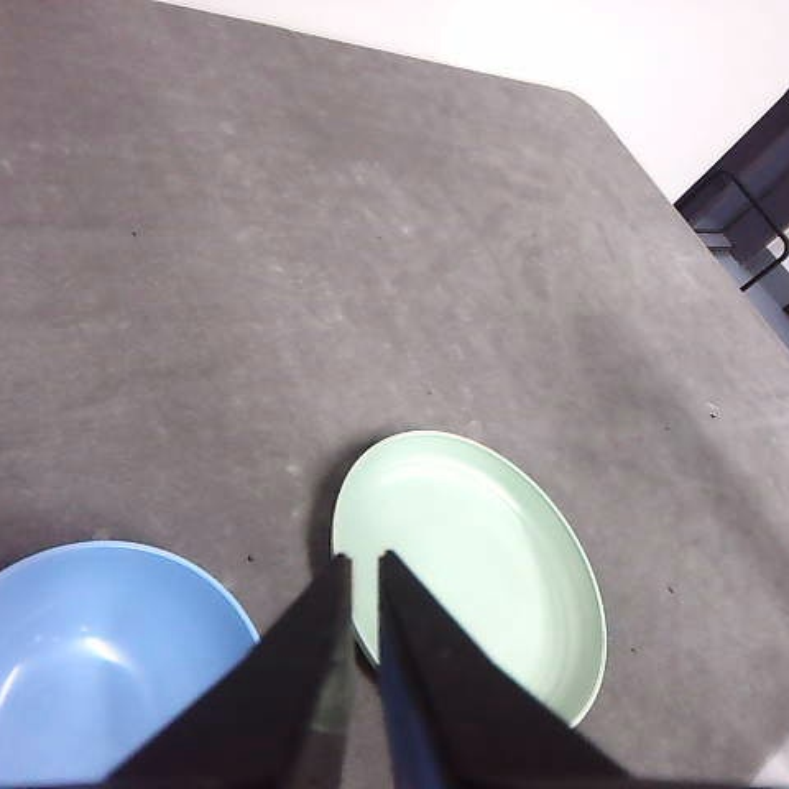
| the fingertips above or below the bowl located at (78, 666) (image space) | above |
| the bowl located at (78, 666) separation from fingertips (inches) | 10.5 |
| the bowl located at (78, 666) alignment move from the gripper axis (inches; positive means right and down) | -5.2, 6.3 |
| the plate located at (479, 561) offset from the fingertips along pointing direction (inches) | 12.5 |
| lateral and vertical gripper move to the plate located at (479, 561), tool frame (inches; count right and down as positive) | 2.8, 8.0 |
